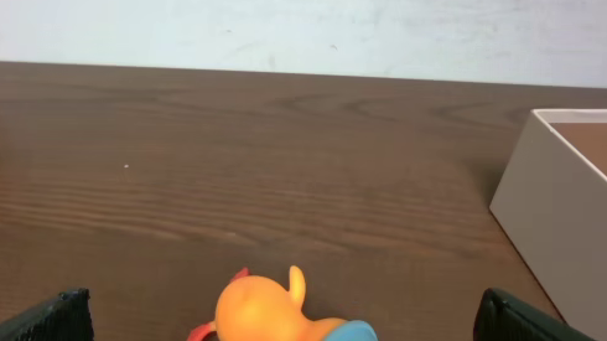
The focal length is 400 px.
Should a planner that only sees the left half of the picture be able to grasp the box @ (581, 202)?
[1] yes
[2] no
[2]
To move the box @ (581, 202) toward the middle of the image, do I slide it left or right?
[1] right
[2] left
[2]
